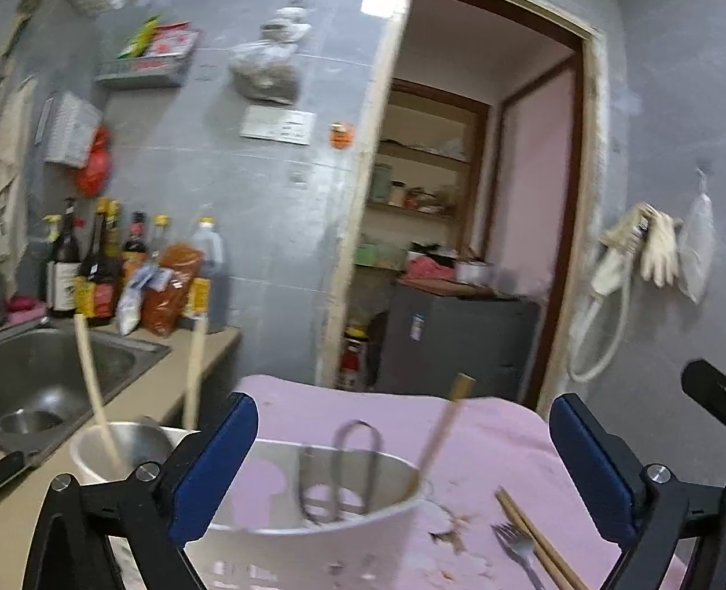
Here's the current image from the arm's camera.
Q1. Identify the one closer to the camera: the point at (457, 335) or the point at (611, 259).
A. the point at (457, 335)
B. the point at (611, 259)
A1. B. the point at (611, 259)

Q2. Compute the depth of the point at (102, 234) in camera coordinates.
A. 29.4 cm
B. 60.9 cm
C. 6.8 cm
D. 14.2 cm
A2. B. 60.9 cm

Q3. What's the depth of the point at (486, 73) in this frame?
A. 43.5 cm
B. 421.7 cm
C. 92.7 cm
D. 197.7 cm
A3. D. 197.7 cm

Q4. is the point at (506, 374) more distant from the lens than the point at (370, 557)
A. Yes
B. No
A4. A. Yes

Q5. Tell me how far into the scene the point at (639, 153) sits, measured from the camera.
A. 38.9 cm
B. 175.1 cm
C. 82.5 cm
D. 18.3 cm
A5. C. 82.5 cm

Q6. Can you estimate how far the point at (102, 234) is from the point at (506, 374)?
A. 613.3 cm
B. 1248.6 cm
C. 148.0 cm
D. 301.3 cm
A6. C. 148.0 cm

